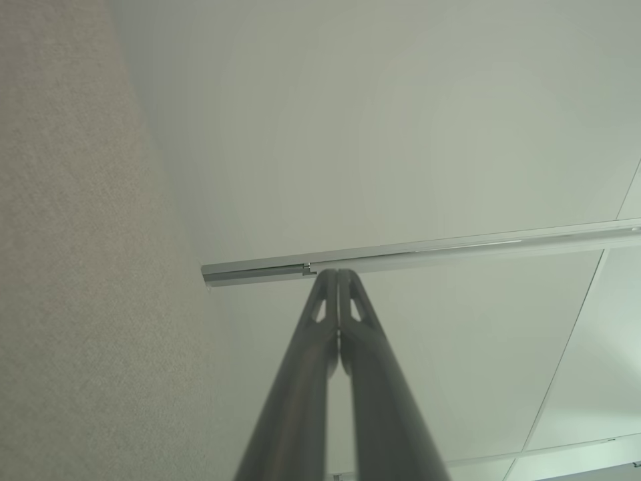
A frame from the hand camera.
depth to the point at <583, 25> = 42cm.
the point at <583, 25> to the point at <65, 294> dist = 66cm.
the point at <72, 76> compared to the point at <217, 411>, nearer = The point at <72, 76>.
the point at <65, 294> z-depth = 20cm.
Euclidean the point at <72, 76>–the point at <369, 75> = 36cm.
